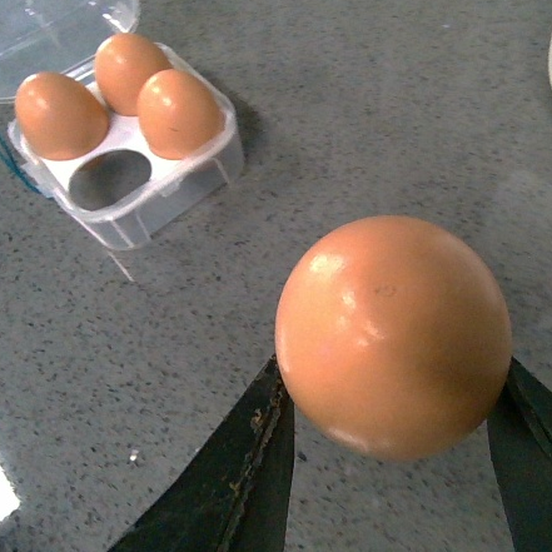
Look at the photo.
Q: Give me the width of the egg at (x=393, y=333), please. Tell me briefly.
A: Just about 0.040 metres.
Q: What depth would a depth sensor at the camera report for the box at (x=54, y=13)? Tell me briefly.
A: About 0.287 metres.
